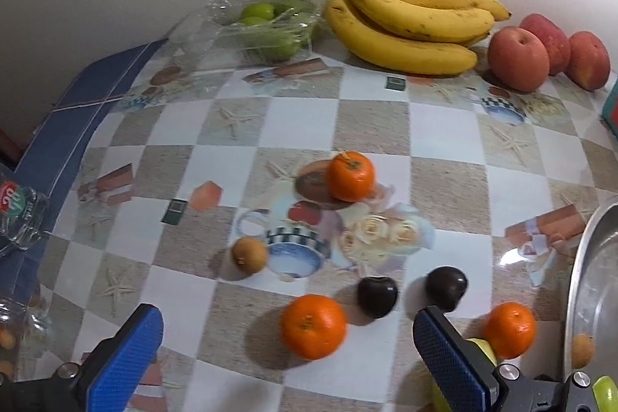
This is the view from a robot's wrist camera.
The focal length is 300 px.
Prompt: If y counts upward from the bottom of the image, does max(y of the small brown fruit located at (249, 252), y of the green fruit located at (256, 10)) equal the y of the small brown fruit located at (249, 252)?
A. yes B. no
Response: B.

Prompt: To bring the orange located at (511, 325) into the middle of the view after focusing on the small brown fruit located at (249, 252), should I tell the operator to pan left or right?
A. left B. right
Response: B.

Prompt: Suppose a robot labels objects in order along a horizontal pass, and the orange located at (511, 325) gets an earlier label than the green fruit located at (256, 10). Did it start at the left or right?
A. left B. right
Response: B.

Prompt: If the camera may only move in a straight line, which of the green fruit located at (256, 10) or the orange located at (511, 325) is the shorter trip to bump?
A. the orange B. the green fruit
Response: A.

